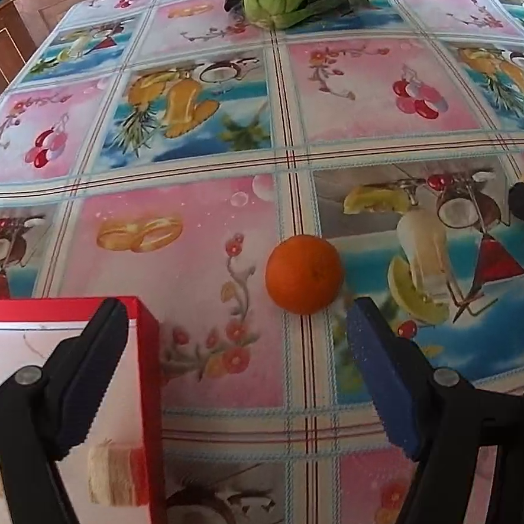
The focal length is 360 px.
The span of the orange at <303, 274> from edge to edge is 3.3cm.
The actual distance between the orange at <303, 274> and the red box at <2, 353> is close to 16.4cm.
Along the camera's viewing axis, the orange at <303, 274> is 13.9cm out.
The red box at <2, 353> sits 15.8cm from the camera.
